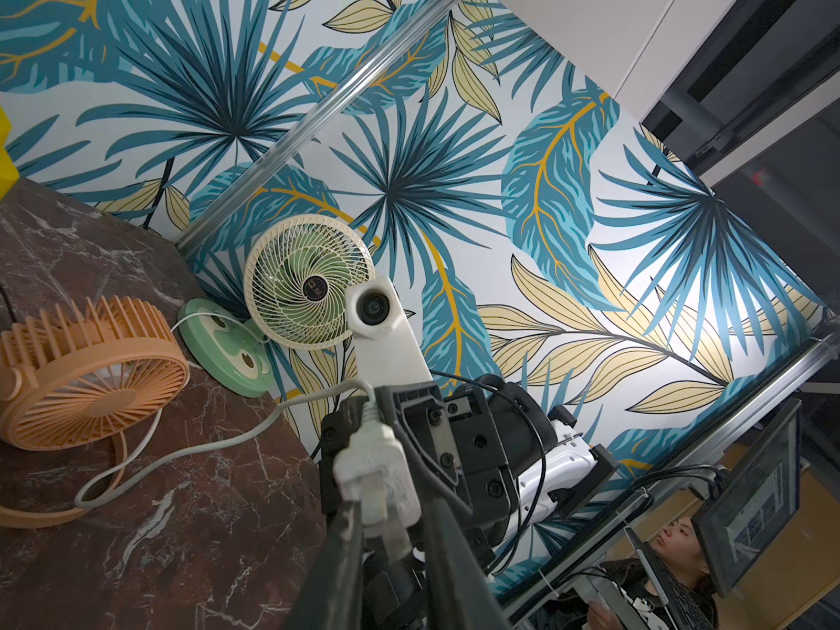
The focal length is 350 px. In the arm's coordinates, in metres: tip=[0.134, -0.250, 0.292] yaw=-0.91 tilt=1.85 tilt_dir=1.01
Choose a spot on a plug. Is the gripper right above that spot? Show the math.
Plug: at (377, 475)
Where the gripper would land: (391, 513)
Offset right in the image ≈ -0.011 m
Offset up in the image ≈ -0.001 m
Image right, in the arm's axes = (cos(yaw), sin(yaw)) = (cos(-0.91), sin(-0.91)) = (0.614, -0.790)
Image up, in the arm's axes = (-sin(yaw), cos(yaw)) = (0.790, 0.614)
Move = offset right × image right + offset up × image up = -0.011 × (0.614, -0.790) + (-0.001) × (0.790, 0.614) = (-0.008, 0.008) m
Target = tip + move = (0.134, -0.250) + (-0.008, 0.008) = (0.126, -0.242) m
Distance to move = √((-0.008)² + 0.008²) = 0.011 m
Lined up (within 0.02 m)? 0.011 < 0.02, so yes
